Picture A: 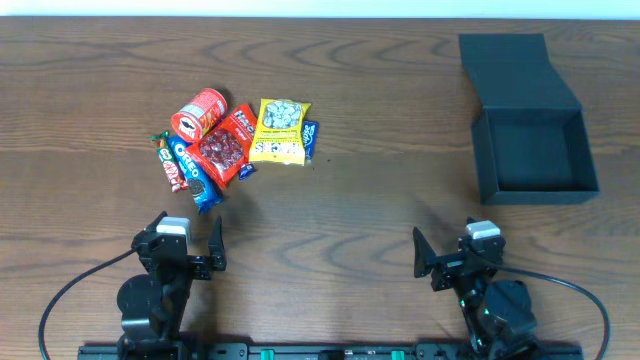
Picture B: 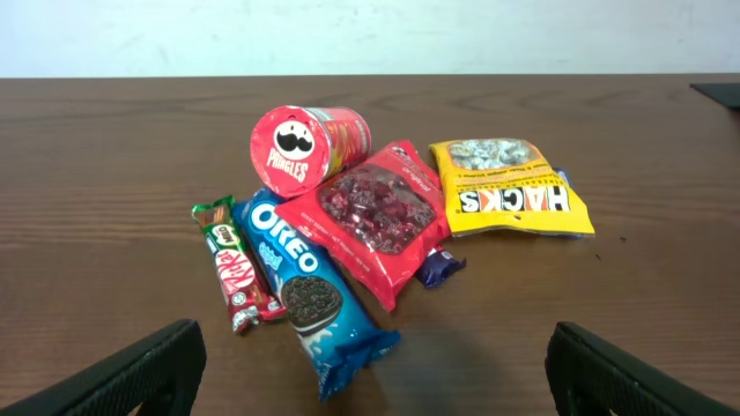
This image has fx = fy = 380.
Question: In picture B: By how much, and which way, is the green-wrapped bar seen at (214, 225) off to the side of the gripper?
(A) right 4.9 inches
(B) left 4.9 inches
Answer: (B)

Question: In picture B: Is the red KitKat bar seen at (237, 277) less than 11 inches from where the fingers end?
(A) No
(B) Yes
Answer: (B)

